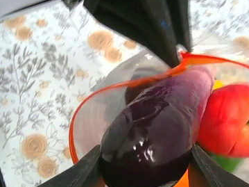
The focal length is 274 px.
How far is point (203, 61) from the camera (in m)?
0.23
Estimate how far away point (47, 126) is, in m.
0.43
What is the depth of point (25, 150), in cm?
41.1
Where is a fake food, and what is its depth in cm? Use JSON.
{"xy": [236, 121], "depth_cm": 21.3}
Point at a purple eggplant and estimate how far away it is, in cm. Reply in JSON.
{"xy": [153, 130], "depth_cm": 12.2}
